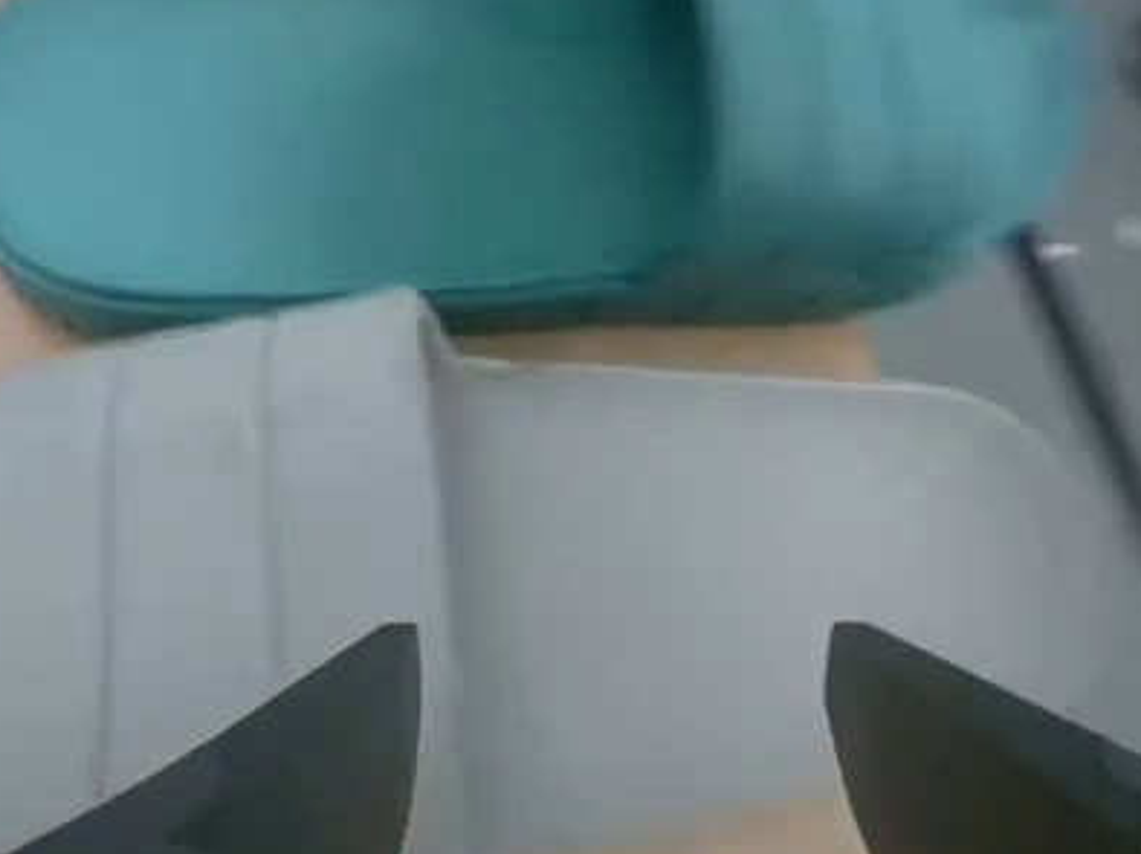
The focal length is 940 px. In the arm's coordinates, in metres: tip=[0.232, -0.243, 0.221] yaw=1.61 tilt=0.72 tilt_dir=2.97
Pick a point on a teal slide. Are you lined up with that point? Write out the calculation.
Teal slide: at (571, 143)
Where the gripper would land, going straight down: (542, 714)
Error right in the picture ≈ 0.004 m
Error up in the picture ≈ 0.120 m
Picture right, in the arm's axes = (cos(yaw), sin(yaw)) = (cos(1.61), sin(1.61)) = (-0.039, 0.999)
Picture up, in the arm's axes = (-sin(yaw), cos(yaw)) = (-0.999, -0.039)
Move = error right * picture right + error up * picture up = 0.004 * (-0.039, 0.999) + 0.120 * (-0.999, -0.039) = (-0.120, -0.001) m
Target = tip + move = (0.232, -0.243) + (-0.120, -0.001) = (0.112, -0.244) m
Length of the move = sqrt((-0.120)^2 + (-0.001)^2) = 0.120 m
Lined up (within 0.02 m)? 0.120 >= 0.02, so no
